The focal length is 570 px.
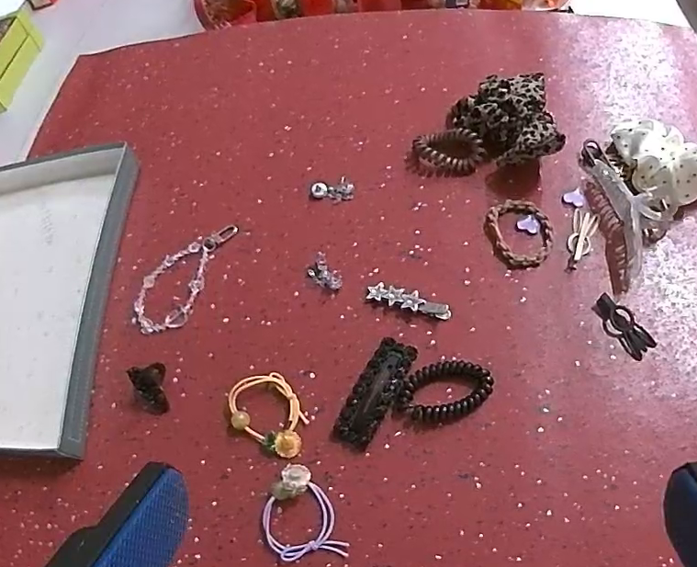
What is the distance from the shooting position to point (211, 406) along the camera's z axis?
1.321 feet

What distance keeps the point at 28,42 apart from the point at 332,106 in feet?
5.66

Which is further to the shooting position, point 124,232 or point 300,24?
point 300,24

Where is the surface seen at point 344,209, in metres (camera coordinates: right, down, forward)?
(-0.004, -0.061, 0.463)

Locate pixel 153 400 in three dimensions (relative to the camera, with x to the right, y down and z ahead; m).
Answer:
(-0.149, 0.086, 0.403)

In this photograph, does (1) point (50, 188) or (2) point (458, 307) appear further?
(1) point (50, 188)

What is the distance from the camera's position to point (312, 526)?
0.35 meters

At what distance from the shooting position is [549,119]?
450mm

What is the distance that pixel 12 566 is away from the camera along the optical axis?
0.37 meters

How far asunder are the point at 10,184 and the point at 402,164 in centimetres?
42.7

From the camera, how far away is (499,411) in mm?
367

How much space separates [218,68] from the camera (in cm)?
58.0

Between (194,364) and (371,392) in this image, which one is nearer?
(371,392)

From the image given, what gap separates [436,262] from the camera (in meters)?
0.43

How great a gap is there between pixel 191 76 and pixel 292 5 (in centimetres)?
33.6

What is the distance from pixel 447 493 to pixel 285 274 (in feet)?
0.68

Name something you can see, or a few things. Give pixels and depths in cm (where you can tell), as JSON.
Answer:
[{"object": "purple hair tie", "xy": [299, 511]}, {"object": "leopard scrunchie", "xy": [507, 118], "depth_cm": 43.6}, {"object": "black barrette", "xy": [375, 389], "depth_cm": 38.4}, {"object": "pink bead bracelet", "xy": [182, 277]}, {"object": "star clip", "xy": [407, 301], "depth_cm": 40.7}, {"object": "grey tray", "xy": [113, 232], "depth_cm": 47.5}]

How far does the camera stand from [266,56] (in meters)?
0.57
